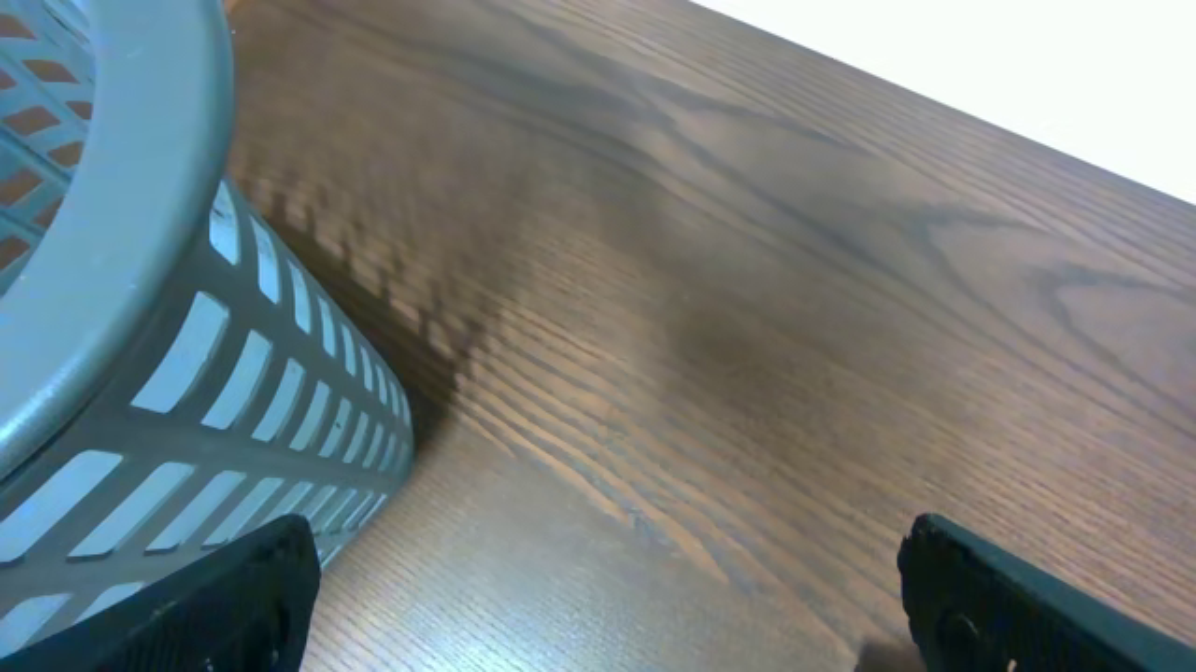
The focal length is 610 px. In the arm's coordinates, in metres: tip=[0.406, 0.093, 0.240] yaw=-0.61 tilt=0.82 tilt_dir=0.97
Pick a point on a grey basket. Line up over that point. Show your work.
Grey basket: pixel (206, 417)
Going straight down, the gripper lands at: (601, 561)
Offset right in the image ~ -0.096 m
Offset up in the image ~ 0.031 m
Image right, in the arm's axes = (cos(yaw), sin(yaw)) = (cos(-0.61), sin(-0.61)) = (0.820, -0.573)
Image up, in the arm's axes = (-sin(yaw), cos(yaw)) = (0.573, 0.820)
Move = offset right * image right + offset up * image up = -0.096 * (0.820, -0.573) + 0.031 * (0.573, 0.820) = (-0.061, 0.080) m
Target = tip + move = (0.406, 0.093) + (-0.061, 0.080) = (0.345, 0.173) m
Length of the move = sqrt((-0.061)**2 + 0.080**2) = 0.101 m
Lined up already (within 0.02 m)? 0.101 >= 0.02, so no
